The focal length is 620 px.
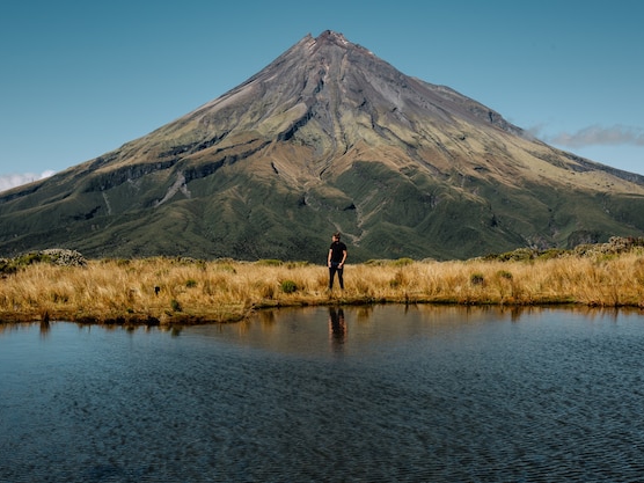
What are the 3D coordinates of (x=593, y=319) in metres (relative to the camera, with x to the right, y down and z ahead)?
(8.49, 2.43, 19.16)

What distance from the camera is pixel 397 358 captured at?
1370cm

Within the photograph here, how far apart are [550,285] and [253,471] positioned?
20.6m

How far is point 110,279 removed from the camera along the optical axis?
25152mm

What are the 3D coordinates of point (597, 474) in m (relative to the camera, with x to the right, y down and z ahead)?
(3.29, 2.78, 7.33)

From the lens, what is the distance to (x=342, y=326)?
1854 centimetres

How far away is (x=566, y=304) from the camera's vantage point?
23.0m

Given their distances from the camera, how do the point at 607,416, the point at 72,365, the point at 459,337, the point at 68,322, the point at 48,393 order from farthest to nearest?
1. the point at 68,322
2. the point at 459,337
3. the point at 72,365
4. the point at 48,393
5. the point at 607,416

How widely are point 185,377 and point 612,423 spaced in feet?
24.9

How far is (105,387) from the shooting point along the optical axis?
11.5 m

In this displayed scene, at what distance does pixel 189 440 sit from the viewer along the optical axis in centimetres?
864

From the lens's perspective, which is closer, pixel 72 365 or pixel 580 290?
pixel 72 365

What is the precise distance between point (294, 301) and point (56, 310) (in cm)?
835

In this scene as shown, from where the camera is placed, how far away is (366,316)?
2057 cm

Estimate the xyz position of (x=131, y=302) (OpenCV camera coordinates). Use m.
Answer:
(-6.47, 2.09, 21.17)

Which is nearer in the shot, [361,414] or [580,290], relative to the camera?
[361,414]

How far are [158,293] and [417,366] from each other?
13.1m

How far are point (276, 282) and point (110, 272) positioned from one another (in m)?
7.43

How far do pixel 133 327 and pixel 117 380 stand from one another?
271 inches

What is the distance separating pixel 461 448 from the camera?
26.7 ft

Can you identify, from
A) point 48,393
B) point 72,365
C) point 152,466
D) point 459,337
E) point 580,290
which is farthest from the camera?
point 580,290

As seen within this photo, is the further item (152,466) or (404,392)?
(404,392)

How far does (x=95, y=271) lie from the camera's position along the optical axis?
91.3 feet
